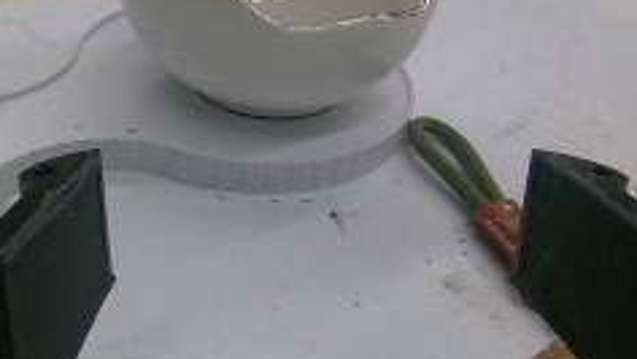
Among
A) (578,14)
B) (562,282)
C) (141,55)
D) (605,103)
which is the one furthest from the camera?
(578,14)

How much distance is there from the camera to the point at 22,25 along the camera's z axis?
315 millimetres

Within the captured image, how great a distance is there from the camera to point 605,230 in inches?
3.44

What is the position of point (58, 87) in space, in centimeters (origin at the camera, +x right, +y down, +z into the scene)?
(-11.7, -4.1, 25.2)

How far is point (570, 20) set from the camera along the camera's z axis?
46.0 cm

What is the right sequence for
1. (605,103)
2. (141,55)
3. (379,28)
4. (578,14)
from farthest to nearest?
(578,14), (605,103), (141,55), (379,28)

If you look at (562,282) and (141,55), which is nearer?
(562,282)

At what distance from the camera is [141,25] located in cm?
22.6

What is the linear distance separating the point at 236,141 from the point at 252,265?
5.9 centimetres

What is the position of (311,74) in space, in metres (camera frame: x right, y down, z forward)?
(-0.003, -0.040, 0.221)

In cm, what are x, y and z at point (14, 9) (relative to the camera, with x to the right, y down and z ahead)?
(-18.0, -10.1, 33.0)

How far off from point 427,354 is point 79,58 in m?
0.208

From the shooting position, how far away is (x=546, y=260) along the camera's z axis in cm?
10.2

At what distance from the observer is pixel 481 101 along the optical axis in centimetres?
33.5

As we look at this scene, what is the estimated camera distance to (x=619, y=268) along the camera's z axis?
0.278 ft

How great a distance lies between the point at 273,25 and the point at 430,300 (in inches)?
4.33

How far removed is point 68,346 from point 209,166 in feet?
0.499

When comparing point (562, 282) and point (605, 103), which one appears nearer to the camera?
point (562, 282)

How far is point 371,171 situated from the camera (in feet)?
0.863

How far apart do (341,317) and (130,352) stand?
2.71 inches

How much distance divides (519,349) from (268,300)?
0.277ft

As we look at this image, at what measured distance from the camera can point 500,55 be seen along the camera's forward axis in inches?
15.27

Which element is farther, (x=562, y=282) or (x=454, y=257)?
(x=454, y=257)
